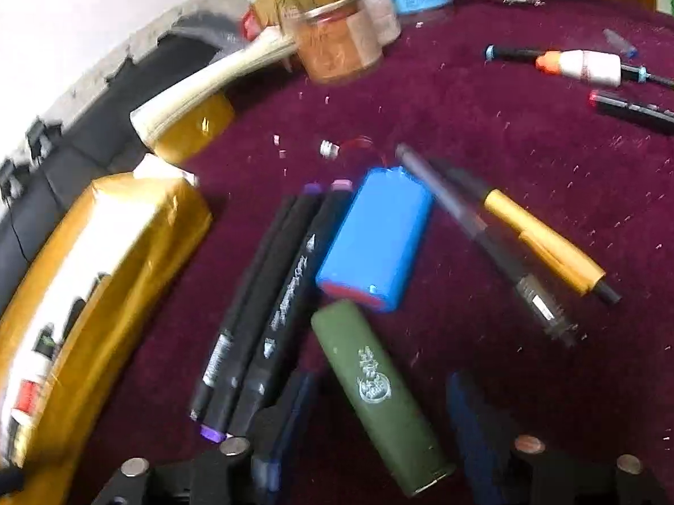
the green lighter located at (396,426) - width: 0.02 m.
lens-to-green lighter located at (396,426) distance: 0.11 m.
